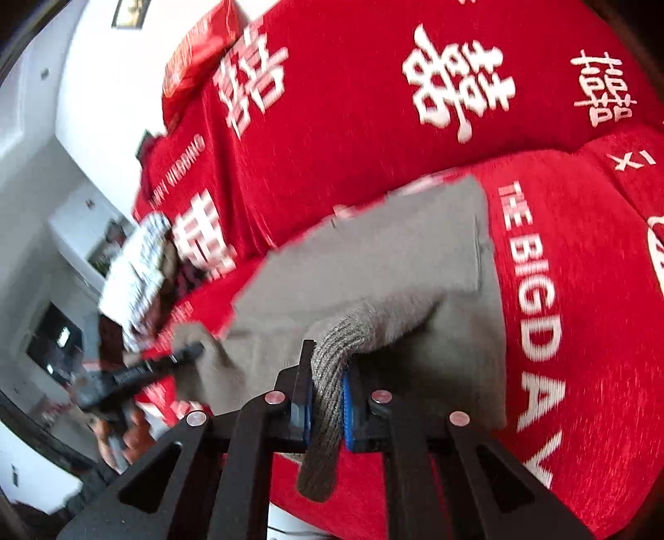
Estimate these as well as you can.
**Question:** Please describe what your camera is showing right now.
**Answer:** A black gripper is at a sleeve-like part of a grey garment spread on a large padded surface covered in printed fabric, with a second gripping device and a pile of clothes off to the left.

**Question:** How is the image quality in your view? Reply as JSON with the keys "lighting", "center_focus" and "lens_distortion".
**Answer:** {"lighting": "bright", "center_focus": "fairly clear", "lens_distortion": true}

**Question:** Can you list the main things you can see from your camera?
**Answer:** I can see a grey garment, red fabric with white lettering and Chinese characters, a pile of clothes, a red plastic-looking package, black gripper jaws and another black gripping device at the left.

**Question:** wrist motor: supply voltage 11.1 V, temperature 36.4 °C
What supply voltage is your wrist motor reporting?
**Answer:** 11.1 V

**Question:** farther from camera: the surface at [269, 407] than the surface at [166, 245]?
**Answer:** nope

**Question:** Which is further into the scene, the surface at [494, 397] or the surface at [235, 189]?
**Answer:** the surface at [235, 189]

